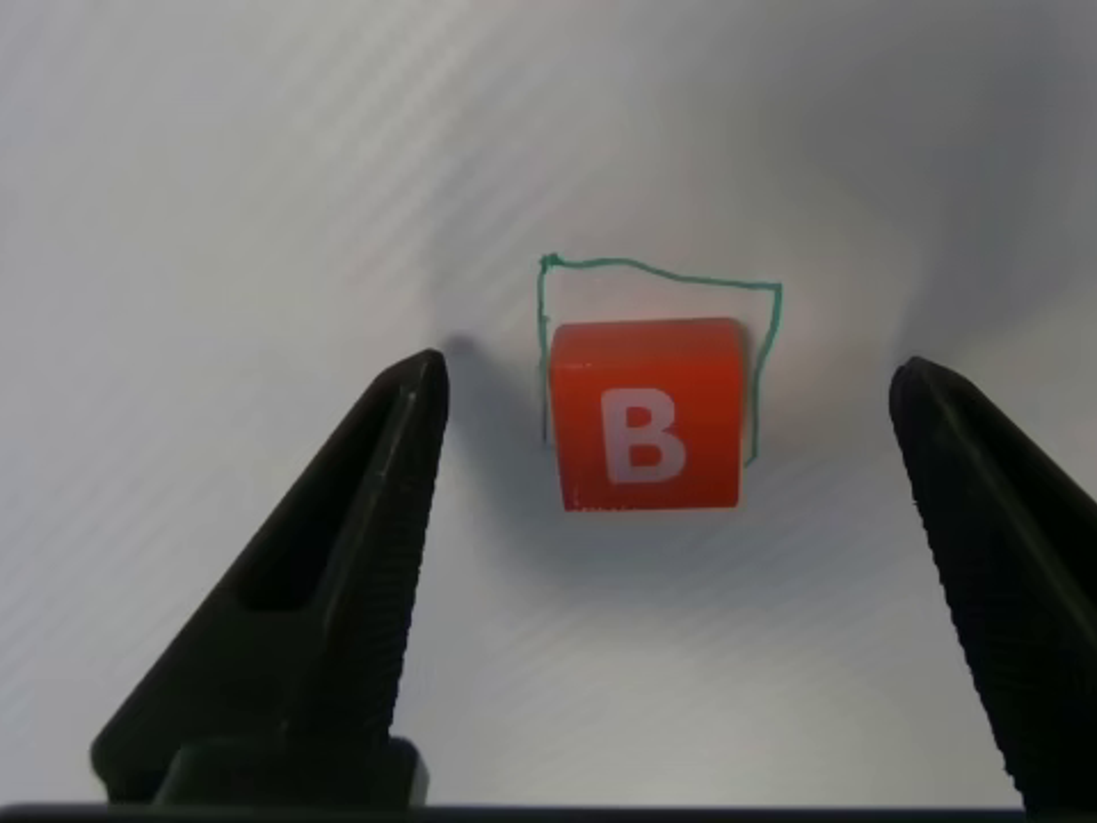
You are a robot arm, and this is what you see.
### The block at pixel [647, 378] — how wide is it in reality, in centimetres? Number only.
3.0

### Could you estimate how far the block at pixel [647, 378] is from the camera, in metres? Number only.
0.114

